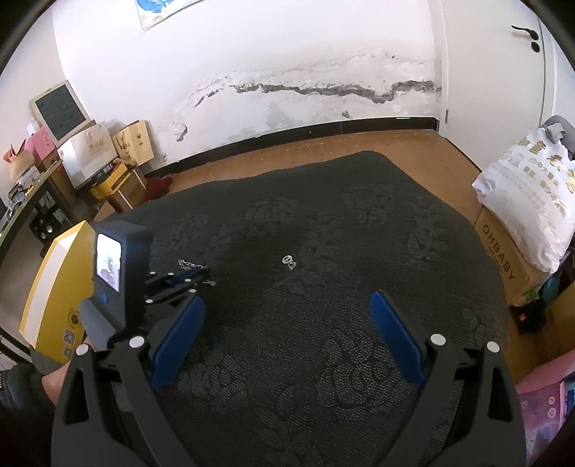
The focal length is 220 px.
**Question:** The surface at (121, 115) is further than the small earring at (288, 260) by how much?
**Answer:** 915 mm

**Question:** How far off is the surface at (174, 254) from whoever took this picture?
**Answer:** 349 mm

**Question:** Taking depth into account, what's the distance between the surface at (174, 254) and the small earring at (288, 260)?
**Answer:** 210 mm

**Question:** Distance of the surface at (348, 105) from the lens?
**Answer:** 1318 mm

